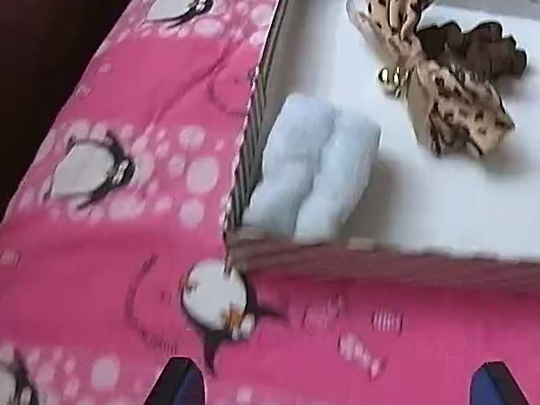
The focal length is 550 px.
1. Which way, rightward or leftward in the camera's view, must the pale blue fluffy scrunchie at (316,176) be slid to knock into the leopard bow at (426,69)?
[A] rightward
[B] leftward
A
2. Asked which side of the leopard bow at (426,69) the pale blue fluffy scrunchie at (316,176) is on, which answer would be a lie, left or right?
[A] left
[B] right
B
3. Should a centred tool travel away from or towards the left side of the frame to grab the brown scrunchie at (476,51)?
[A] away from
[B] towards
A
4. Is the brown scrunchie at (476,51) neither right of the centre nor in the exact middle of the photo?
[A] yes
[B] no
B
